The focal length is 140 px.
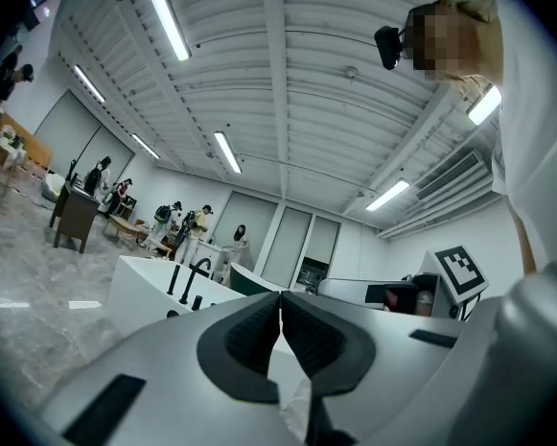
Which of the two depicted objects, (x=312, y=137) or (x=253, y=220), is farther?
(x=253, y=220)

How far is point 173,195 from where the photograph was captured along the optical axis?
174.93 inches

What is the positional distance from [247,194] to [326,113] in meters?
3.289

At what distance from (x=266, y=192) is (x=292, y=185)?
2.735 ft

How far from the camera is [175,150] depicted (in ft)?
12.092

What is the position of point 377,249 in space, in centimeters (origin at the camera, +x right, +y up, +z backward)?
(278.1, -76.8, -358.4)

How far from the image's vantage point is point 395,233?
118.65 inches

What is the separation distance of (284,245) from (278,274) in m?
0.816

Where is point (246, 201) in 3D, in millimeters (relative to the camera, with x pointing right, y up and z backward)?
(-981, 654, -4391)

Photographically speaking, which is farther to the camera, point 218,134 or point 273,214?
point 273,214

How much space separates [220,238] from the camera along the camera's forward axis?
4.110m

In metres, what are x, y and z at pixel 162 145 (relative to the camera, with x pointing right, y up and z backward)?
(-3.571, 2.376, -3.411)

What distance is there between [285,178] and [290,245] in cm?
176.8

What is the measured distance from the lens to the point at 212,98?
1767 millimetres

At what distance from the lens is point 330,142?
2030mm

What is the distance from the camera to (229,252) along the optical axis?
3.900 m

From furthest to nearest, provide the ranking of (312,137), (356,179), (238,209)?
1. (238,209)
2. (356,179)
3. (312,137)

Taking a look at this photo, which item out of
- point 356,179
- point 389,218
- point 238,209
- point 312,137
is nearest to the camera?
point 312,137

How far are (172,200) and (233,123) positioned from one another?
3771mm

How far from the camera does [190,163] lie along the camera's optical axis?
432.8cm

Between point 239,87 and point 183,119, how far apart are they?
1.368 metres

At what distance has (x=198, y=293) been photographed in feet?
3.227

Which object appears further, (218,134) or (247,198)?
(247,198)
